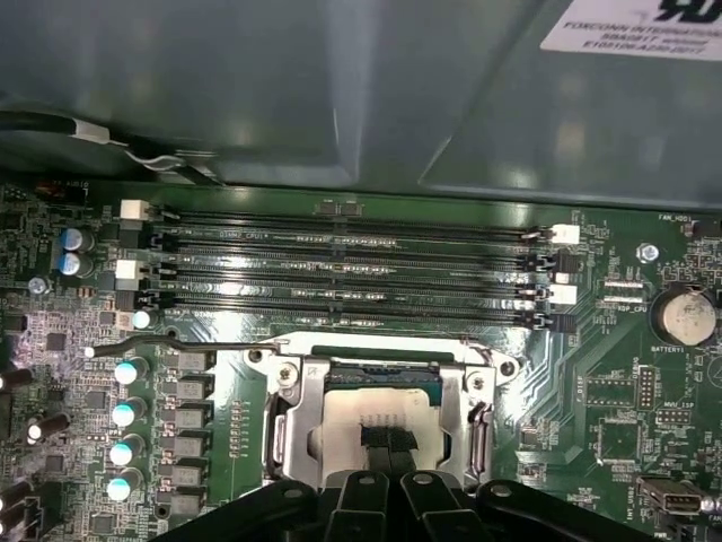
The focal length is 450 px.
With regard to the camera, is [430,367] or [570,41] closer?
[570,41]

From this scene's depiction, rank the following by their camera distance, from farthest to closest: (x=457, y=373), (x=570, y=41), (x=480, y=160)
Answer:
(x=457, y=373) > (x=480, y=160) > (x=570, y=41)

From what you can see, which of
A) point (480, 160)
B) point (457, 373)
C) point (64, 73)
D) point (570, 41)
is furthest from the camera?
point (457, 373)

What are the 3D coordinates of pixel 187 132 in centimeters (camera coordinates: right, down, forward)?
(-4.9, -4.1, 12.7)

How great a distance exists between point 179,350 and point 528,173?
0.137 m

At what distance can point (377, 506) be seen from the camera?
97 mm

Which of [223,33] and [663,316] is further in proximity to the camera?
[663,316]

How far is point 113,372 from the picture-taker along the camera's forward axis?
16.8 centimetres

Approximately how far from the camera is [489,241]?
16.9 centimetres

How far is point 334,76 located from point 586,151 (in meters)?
0.071

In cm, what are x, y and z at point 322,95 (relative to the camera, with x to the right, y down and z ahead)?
(-0.8, -3.9, 9.6)

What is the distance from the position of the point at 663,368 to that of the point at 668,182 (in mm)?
76

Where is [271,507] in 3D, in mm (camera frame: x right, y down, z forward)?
(-20, 52, 101)

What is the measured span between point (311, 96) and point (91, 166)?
0.340 feet

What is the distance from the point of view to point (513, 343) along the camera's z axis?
171mm

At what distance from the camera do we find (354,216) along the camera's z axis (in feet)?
0.555

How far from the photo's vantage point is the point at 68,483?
0.167 metres

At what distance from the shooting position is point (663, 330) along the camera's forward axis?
168 millimetres

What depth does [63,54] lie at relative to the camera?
8.6cm

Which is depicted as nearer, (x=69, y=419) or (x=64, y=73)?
(x=64, y=73)

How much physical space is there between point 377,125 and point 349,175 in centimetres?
5.0

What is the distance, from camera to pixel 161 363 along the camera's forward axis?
0.552 ft

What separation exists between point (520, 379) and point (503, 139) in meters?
0.099
